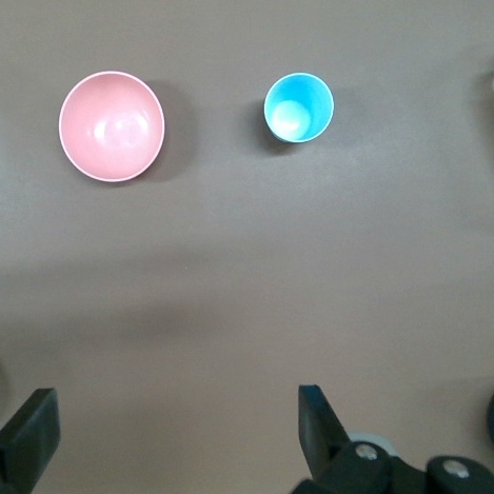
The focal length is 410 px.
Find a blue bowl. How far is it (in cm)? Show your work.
Pixel: (299, 101)
Edge pixels: (299, 73), (299, 142)
Apparent span = 142 - 73 = 69 px
Physical span: about 9.0 cm
Distance from the camera = focal length * physical span / apparent span = 410 * 9.0 / 69 = 53.5 cm
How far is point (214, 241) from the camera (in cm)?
56.4
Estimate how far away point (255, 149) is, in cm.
54.5
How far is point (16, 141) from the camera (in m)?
0.57
